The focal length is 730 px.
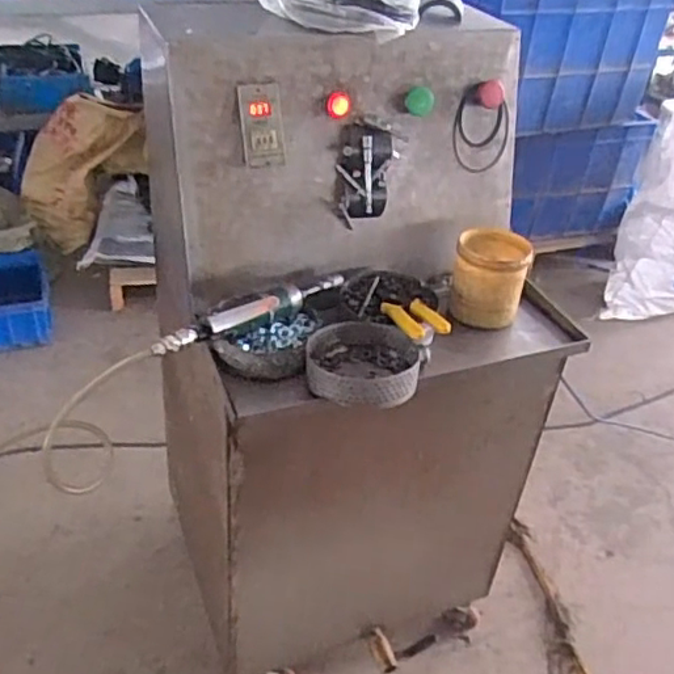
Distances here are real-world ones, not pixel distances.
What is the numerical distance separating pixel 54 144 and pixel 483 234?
1.835m

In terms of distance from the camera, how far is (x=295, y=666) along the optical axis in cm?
128.2

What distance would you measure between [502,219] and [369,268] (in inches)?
9.37

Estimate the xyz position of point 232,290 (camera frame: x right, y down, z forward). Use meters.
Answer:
(-0.142, -0.064, 0.990)

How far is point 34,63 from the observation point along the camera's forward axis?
2603 mm

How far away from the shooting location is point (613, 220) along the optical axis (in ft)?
8.571

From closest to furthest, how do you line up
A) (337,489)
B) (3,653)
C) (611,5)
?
(337,489) < (3,653) < (611,5)

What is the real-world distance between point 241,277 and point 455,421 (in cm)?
36.5

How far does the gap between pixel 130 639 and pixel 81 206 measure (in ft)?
5.073

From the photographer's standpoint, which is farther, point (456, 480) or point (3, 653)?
point (3, 653)

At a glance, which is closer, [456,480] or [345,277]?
[345,277]

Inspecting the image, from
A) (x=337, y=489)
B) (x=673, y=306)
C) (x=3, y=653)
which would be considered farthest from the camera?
(x=673, y=306)

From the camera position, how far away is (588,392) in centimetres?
207.5

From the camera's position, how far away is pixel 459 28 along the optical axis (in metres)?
1.017

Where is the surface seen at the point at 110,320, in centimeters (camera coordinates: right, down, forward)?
(-69.3, -5.1, 221.6)

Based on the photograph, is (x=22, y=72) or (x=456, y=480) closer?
(x=456, y=480)

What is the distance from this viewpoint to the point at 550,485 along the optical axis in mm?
1768

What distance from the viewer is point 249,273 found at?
3.249ft

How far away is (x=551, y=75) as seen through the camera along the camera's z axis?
2.112m

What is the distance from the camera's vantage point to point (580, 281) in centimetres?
271.1

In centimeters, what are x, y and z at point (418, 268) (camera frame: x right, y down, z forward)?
(12.4, -10.5, 110.8)

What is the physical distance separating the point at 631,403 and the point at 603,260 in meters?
0.813

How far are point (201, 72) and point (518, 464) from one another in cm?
74.6
